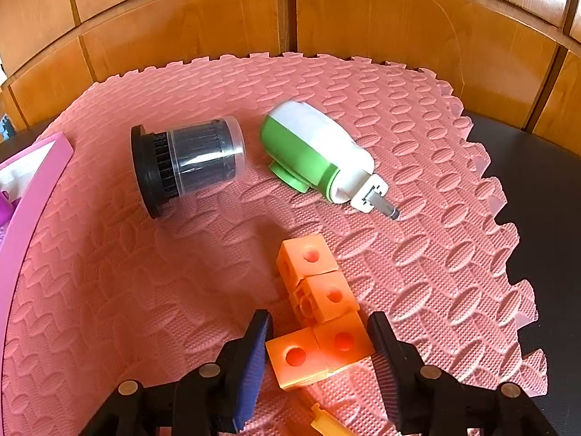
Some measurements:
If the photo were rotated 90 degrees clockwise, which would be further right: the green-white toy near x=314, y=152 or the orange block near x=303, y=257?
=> The green-white toy
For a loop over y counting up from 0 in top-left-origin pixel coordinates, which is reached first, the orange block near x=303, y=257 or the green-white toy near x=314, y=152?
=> The green-white toy
